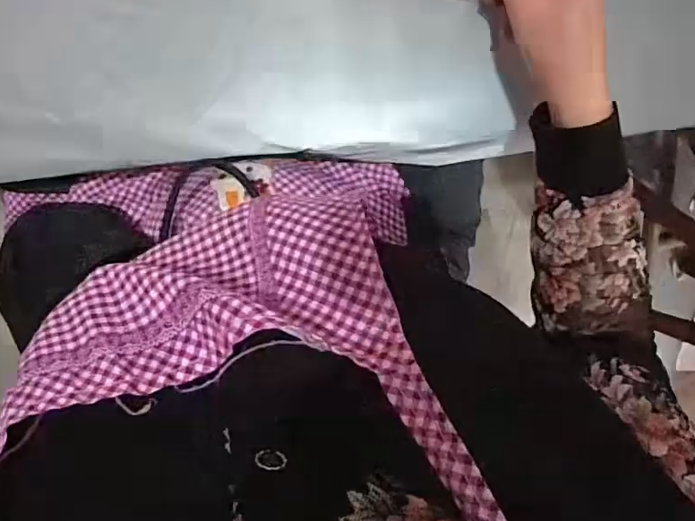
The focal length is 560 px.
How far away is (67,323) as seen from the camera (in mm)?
231

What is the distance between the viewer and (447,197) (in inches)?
19.71

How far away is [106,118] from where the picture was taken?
34.0 cm

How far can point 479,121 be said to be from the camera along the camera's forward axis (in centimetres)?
41.4

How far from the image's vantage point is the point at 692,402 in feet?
4.842

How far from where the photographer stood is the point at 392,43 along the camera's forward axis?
0.361 metres

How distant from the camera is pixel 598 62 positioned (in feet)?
0.957

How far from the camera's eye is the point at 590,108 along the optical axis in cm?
29.8

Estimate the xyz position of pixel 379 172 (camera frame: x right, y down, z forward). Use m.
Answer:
(0.026, -0.069, 0.435)

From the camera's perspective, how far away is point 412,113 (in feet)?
1.293
